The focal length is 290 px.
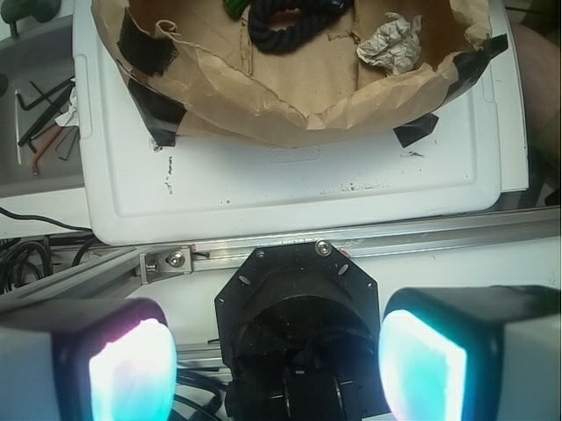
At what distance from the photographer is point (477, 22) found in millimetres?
144

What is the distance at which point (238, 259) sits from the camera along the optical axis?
27.1 cm

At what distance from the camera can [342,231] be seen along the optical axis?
268mm

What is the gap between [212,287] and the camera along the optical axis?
0.280 meters

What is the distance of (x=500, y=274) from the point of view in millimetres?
262

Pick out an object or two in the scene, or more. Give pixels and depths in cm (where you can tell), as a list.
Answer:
- white tray (290, 185)
- metal rail (350, 240): 27.0 cm
